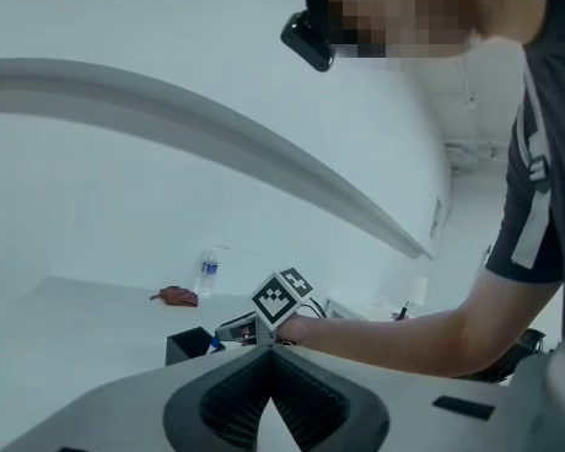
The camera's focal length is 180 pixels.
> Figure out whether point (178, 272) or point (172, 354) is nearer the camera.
Point (172, 354).
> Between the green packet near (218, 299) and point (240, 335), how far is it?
No green packet in view.
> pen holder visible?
Yes.
